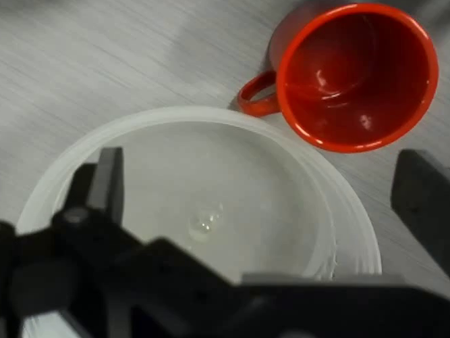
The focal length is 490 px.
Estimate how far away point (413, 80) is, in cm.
29.4
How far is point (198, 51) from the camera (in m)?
0.373
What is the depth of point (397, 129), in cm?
28.3
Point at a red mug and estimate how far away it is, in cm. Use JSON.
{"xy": [353, 76], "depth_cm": 35.7}
